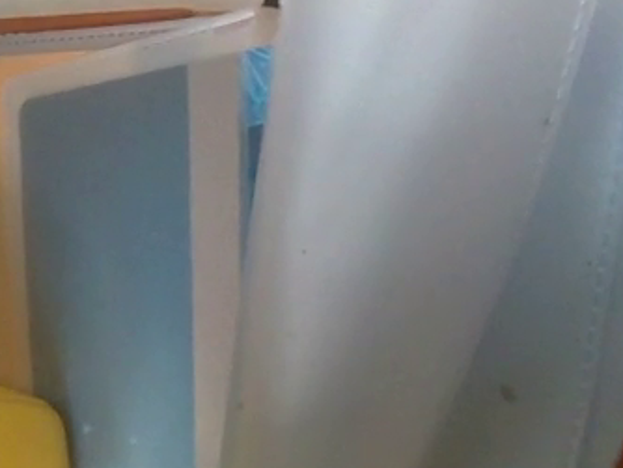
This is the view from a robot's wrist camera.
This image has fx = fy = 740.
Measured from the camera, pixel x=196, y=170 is one hundred three millimetres away.
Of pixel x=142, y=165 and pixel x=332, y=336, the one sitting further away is pixel x=142, y=165.
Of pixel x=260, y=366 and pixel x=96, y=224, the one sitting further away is pixel x=96, y=224.
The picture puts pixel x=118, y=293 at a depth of one hundred eleven millimetres.
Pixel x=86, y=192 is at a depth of one hundred fourteen millimetres.
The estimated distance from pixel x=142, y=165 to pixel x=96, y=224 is thirteen millimetres.
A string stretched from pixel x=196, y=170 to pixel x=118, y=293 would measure twenty-four millimetres.
